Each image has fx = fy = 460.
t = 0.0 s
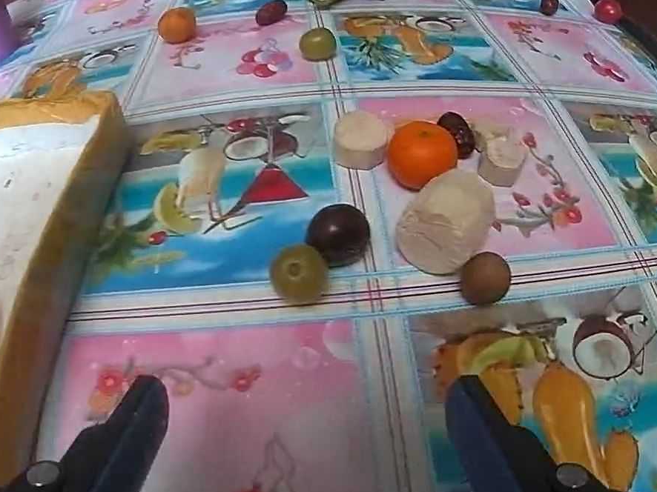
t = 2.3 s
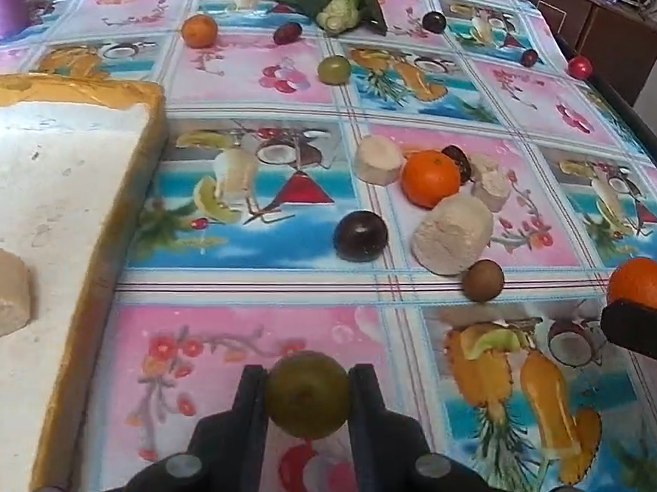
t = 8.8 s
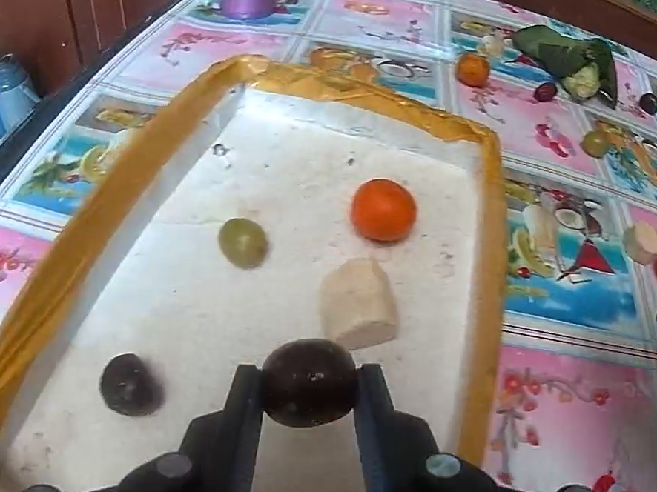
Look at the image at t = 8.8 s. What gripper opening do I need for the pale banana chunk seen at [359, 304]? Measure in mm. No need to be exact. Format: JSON {"result_mm": 35}
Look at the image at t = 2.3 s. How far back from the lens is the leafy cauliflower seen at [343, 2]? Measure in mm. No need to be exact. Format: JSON {"result_mm": 391}
